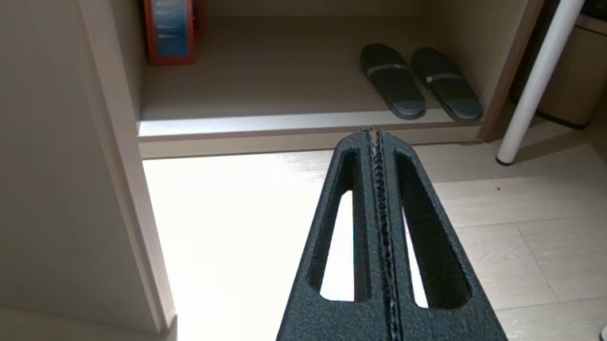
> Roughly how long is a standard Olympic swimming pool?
About 50 metres
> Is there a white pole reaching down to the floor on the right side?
Yes, a white pole comes down to the floor on the right.
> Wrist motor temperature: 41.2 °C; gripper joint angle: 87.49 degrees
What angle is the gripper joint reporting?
The gripper joint is reporting 87.49 degrees.
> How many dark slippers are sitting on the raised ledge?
Two slippers
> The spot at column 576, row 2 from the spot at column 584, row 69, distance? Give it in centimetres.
Around 35.0 cm
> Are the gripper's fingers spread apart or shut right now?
The gripper looks closed, with its two fingers pressed together.
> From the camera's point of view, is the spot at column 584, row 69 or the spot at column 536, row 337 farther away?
The spot at column 584, row 69
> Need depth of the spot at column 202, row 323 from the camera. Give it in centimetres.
Around 88.3 cm
